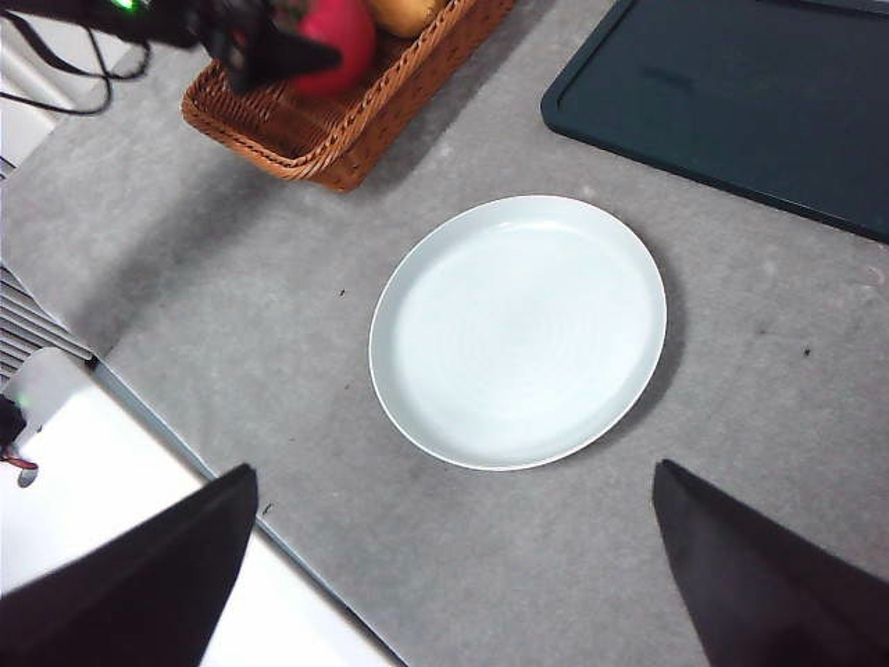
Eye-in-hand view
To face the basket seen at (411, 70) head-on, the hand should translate 0.032 m to the left and 0.084 m up.
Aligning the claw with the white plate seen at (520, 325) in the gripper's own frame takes 0.040 m to the right and 0.067 m down.
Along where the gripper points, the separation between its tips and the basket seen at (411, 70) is 0.388 m.
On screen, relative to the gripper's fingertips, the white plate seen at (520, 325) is higher.
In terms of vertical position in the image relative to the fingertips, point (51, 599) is further down.
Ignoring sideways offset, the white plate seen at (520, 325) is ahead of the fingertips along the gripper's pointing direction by 0.263 m.
